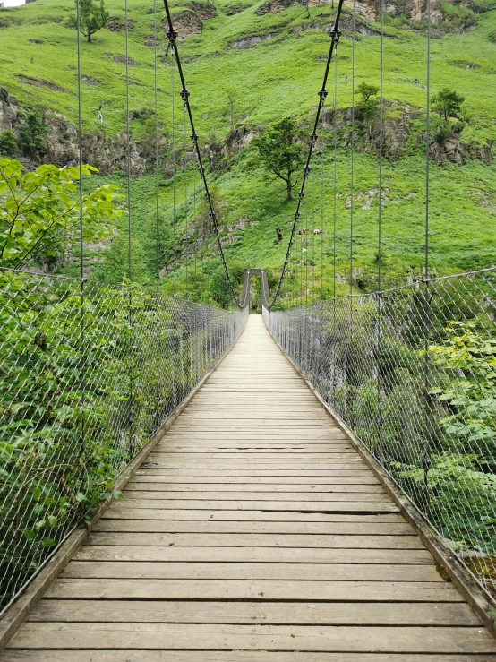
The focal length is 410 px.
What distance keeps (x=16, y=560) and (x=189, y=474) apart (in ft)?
4.02

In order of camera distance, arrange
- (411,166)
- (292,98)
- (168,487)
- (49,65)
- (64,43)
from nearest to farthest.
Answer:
1. (168,487)
2. (411,166)
3. (292,98)
4. (49,65)
5. (64,43)

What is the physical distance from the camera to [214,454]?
304 centimetres

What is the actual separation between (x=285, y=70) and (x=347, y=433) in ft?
189

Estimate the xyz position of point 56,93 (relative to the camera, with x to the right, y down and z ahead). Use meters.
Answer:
(-19.02, -23.60, 41.00)

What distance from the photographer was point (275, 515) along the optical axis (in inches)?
82.3

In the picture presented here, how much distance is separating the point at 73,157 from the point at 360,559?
41479 millimetres

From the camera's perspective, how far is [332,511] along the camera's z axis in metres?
2.13

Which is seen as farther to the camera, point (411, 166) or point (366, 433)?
point (411, 166)

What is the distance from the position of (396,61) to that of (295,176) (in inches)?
1186

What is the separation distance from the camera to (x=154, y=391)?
3.37m

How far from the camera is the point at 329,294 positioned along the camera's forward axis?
15734mm

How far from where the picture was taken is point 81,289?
1963 mm

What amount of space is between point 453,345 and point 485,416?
0.71 meters

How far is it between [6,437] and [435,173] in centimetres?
3443

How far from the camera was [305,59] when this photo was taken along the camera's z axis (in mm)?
52156

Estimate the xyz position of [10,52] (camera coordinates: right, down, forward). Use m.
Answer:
(-27.76, -32.51, 48.12)

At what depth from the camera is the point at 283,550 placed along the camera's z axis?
1772mm

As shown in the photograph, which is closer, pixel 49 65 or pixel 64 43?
pixel 49 65

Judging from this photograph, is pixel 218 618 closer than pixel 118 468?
Yes

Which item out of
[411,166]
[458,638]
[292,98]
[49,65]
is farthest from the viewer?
[49,65]

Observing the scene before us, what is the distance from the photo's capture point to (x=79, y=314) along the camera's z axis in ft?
6.57

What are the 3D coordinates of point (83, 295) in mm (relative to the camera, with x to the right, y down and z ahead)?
(-832, -181, 2086)
